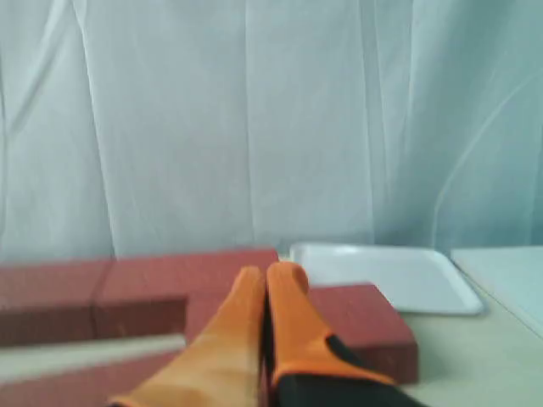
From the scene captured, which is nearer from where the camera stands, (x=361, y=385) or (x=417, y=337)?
(x=361, y=385)

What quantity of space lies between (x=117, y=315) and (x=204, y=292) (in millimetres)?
102

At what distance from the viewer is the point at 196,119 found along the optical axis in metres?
0.68

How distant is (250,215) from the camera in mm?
732

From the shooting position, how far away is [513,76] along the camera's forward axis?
0.70m

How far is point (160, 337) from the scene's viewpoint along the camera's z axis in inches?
19.90

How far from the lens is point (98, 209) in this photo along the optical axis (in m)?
0.71

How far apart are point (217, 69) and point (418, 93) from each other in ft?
1.08

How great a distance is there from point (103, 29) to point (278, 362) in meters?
0.67

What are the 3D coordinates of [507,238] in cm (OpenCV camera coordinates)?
(44.0, 9.7, 78.3)

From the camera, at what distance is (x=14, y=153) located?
682 millimetres

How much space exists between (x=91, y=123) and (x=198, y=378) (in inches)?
26.66

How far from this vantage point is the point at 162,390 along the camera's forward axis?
61 mm

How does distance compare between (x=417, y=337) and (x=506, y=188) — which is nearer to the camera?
(x=417, y=337)

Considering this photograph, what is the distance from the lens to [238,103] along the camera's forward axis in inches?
26.46

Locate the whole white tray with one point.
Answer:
[382, 275]

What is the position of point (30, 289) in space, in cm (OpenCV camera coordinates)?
(-29.6, 12.7, 52.0)

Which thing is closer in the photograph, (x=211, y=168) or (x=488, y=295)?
(x=488, y=295)
